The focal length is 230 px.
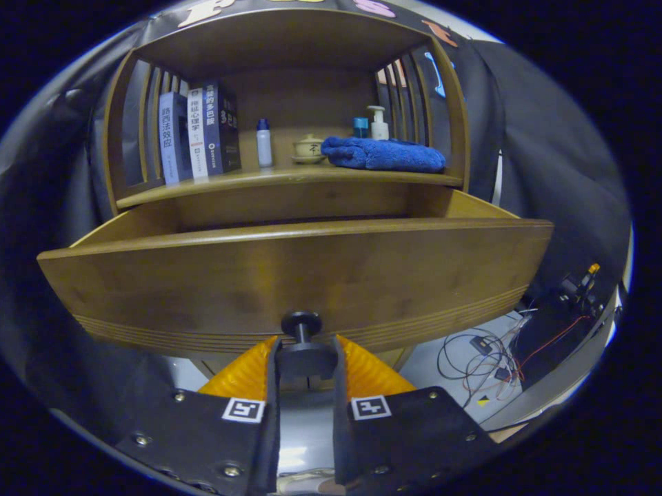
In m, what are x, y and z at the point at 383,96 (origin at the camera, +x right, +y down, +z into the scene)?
(0.164, -0.494, 0.485)

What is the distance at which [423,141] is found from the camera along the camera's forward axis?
1.249 feet

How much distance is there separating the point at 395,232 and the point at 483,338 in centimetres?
103.6

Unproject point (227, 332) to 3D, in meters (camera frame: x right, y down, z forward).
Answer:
(-0.073, 0.069, 0.138)

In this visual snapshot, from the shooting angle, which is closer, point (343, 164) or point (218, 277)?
point (218, 277)

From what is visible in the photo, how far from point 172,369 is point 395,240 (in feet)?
2.489

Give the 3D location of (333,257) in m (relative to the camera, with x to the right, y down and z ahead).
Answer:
(0.001, 0.006, 0.126)

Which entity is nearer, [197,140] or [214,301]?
[214,301]

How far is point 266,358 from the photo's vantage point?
106 mm

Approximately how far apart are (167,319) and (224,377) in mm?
84

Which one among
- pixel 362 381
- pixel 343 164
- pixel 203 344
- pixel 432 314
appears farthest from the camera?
pixel 343 164

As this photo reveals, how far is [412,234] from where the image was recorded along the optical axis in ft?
0.422

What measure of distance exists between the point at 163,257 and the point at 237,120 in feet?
1.837

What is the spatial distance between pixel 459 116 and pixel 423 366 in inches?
34.10

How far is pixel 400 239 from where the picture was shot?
0.422 ft

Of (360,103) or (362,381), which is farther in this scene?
(360,103)

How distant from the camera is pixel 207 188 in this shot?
0.798 ft

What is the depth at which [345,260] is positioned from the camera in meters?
0.128

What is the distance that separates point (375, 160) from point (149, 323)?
335 millimetres

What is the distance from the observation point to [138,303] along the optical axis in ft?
0.382

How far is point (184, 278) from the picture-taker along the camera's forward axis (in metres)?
0.115

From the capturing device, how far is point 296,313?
0.137m

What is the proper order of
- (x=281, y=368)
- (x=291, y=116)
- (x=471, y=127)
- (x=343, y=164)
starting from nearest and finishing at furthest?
1. (x=281, y=368)
2. (x=343, y=164)
3. (x=291, y=116)
4. (x=471, y=127)
